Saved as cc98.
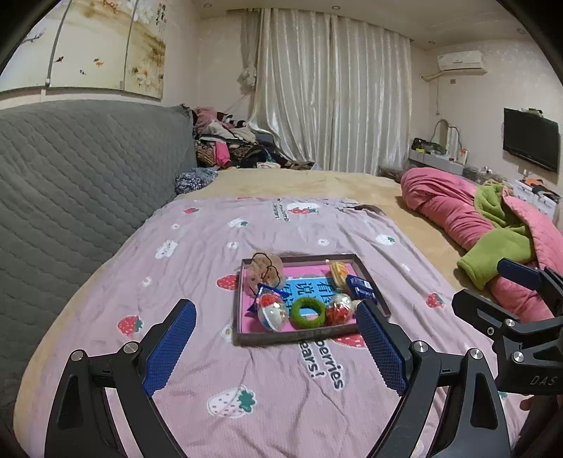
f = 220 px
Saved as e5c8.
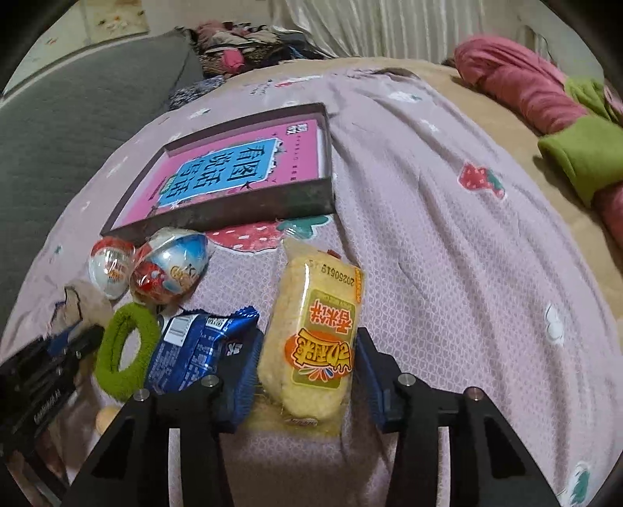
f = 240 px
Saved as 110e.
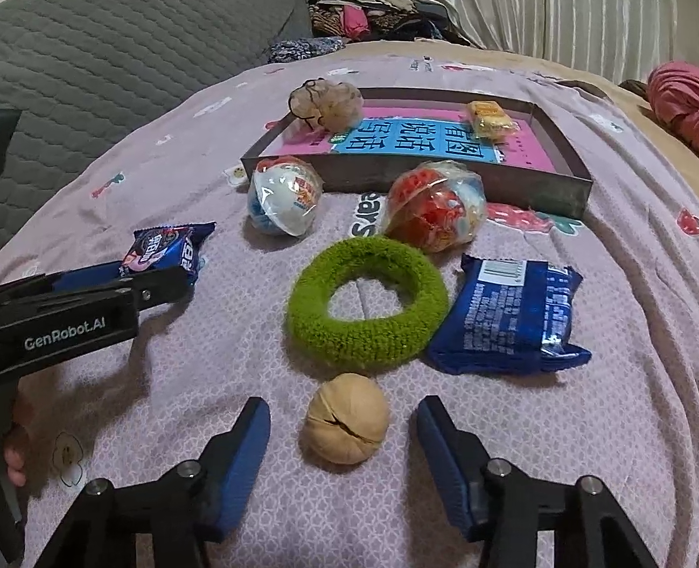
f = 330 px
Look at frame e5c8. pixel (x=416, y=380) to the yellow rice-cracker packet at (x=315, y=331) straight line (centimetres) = 4.8
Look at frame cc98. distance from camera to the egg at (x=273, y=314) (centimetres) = 35.9
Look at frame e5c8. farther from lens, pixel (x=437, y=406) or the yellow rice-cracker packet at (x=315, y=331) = yellow rice-cracker packet at (x=315, y=331)
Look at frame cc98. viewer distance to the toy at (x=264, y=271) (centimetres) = 49.1
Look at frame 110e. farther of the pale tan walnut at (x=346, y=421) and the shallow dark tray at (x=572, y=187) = shallow dark tray
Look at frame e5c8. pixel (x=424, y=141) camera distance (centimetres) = 24.6
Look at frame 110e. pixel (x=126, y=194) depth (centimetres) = 31.2
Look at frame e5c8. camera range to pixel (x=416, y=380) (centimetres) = 7.5
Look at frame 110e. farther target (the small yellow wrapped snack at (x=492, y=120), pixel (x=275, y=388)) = small yellow wrapped snack at (x=492, y=120)
